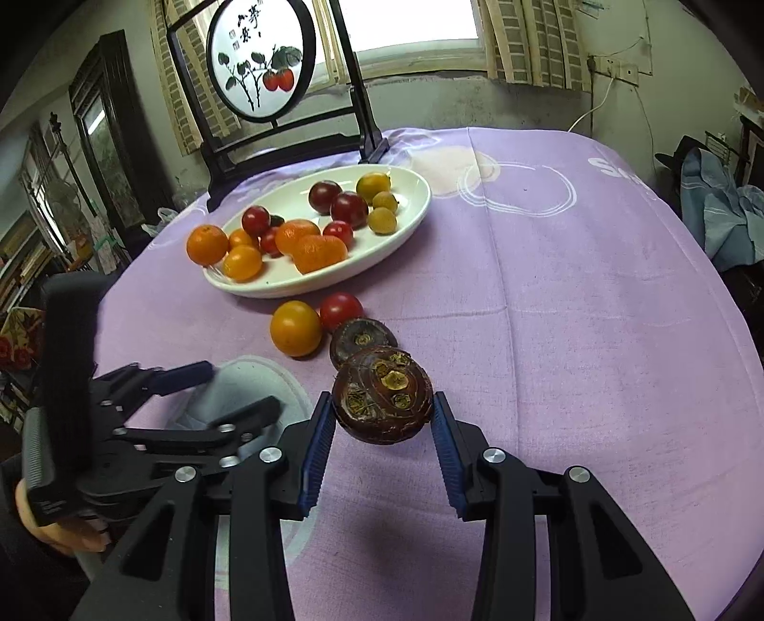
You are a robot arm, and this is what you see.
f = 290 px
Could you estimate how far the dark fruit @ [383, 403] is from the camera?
Roughly 106 mm
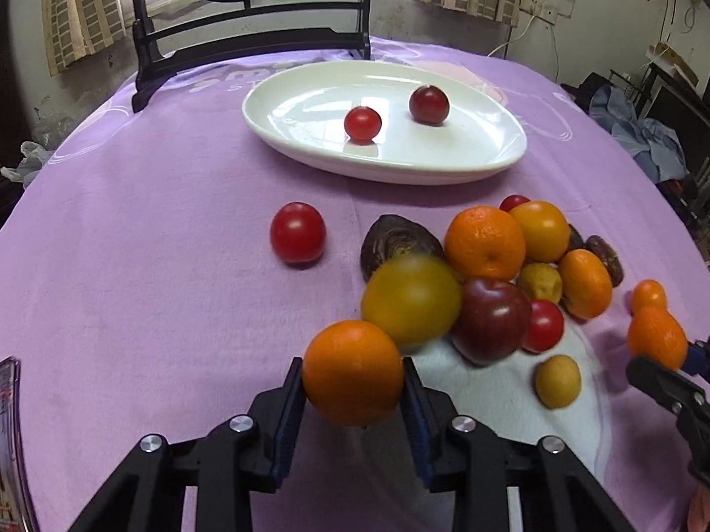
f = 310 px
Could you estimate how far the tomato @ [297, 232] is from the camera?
Roughly 150 mm
